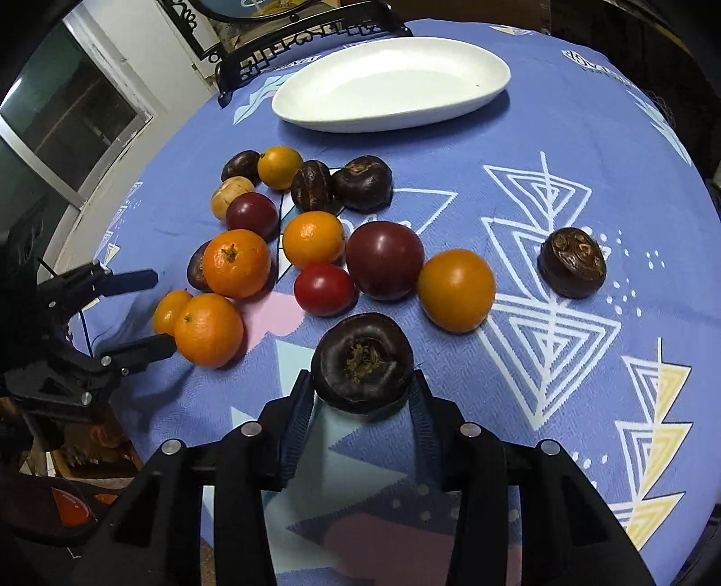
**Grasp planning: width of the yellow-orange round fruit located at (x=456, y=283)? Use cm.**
It measures about 3.6 cm.

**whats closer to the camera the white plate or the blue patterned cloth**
That would be the blue patterned cloth.

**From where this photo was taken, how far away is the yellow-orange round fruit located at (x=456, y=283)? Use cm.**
Around 11.1 cm.

